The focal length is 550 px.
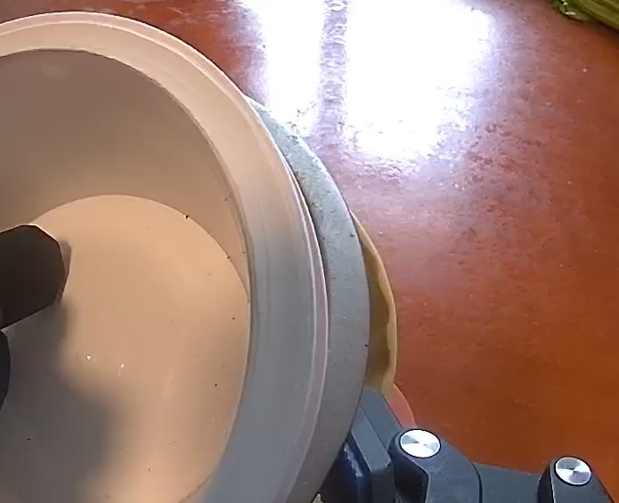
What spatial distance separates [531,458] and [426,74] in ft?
0.71

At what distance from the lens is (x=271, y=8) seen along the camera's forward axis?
346 millimetres

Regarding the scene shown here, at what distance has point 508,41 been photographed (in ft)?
1.11

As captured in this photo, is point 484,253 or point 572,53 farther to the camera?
point 572,53

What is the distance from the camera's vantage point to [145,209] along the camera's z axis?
0.11 metres

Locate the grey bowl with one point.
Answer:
(325,240)

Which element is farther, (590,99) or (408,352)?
(590,99)

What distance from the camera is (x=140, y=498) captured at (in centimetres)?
10.0

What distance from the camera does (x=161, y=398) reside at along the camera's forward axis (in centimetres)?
10.5

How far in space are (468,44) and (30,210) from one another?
30.2 centimetres

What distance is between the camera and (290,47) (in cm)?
31.6

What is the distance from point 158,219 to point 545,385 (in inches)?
6.20

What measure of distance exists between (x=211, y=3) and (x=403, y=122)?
172mm

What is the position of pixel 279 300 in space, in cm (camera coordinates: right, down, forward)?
(-0.4, 0.6, 6.8)

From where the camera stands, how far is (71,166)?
10.7 centimetres

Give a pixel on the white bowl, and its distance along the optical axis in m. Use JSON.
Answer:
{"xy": [122, 151], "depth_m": 0.103}

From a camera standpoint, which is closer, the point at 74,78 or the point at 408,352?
the point at 74,78

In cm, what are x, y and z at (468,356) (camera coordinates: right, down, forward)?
(6.1, 3.9, 19.7)

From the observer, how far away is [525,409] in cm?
18.5
